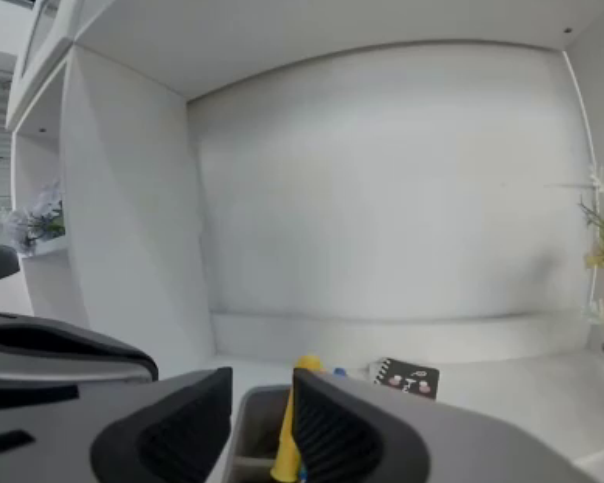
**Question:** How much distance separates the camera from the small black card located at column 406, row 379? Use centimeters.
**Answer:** about 28.4 centimeters

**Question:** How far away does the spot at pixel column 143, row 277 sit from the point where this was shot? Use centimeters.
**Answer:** about 27.4 centimeters

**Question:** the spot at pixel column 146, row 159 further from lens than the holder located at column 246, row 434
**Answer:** yep

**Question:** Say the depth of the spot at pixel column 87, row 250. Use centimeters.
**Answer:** about 19.7 centimeters

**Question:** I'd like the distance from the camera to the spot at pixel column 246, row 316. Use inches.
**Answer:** about 16.0 inches

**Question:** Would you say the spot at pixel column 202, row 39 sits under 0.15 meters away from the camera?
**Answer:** nope

